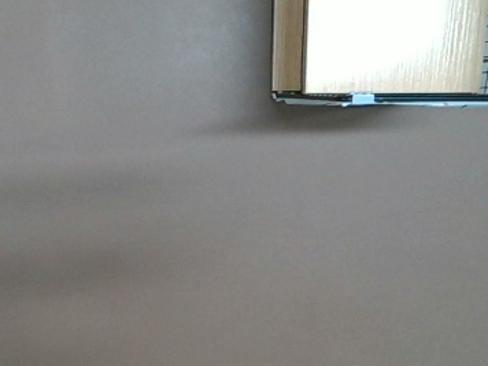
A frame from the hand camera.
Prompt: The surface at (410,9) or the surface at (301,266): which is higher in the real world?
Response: the surface at (410,9)

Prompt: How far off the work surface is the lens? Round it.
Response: 0.62 m

